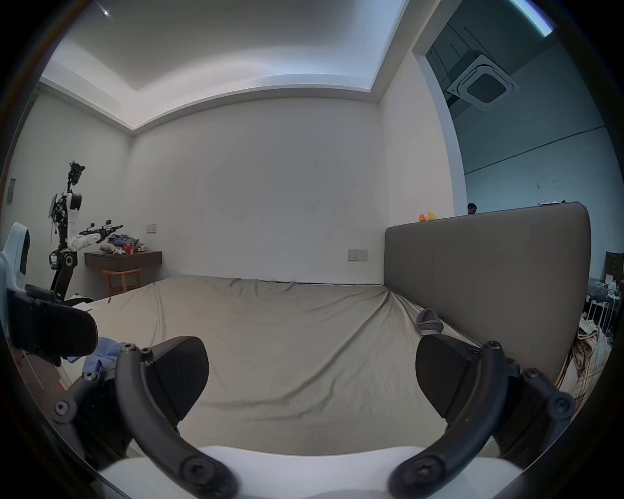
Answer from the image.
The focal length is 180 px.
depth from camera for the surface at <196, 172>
Maybe 153 centimeters.
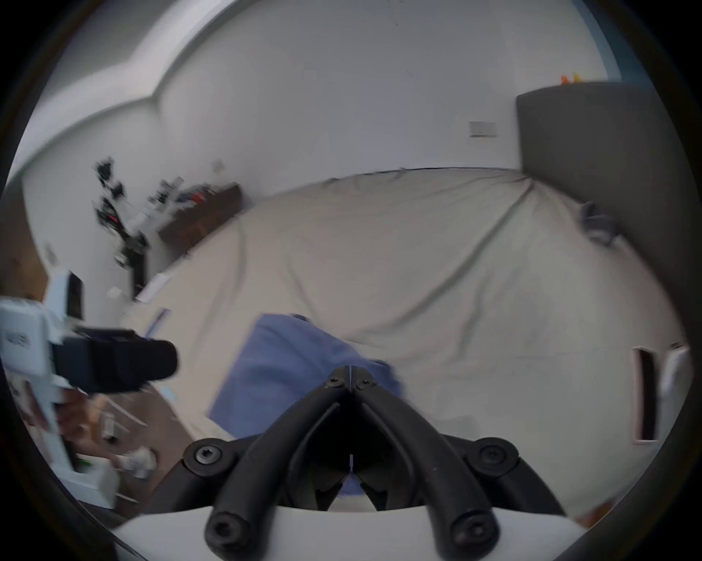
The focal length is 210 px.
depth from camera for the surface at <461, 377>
Maybe 21 centimeters.
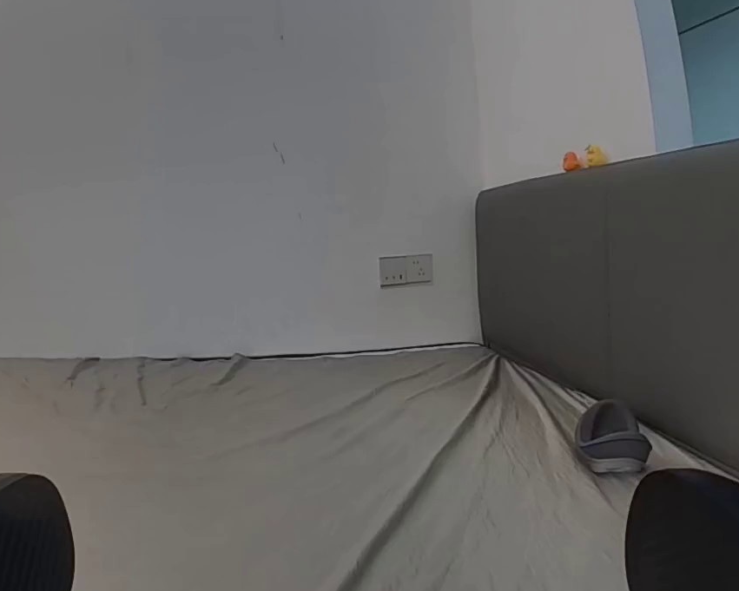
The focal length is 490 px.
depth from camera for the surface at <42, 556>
Maybe 7 centimeters.
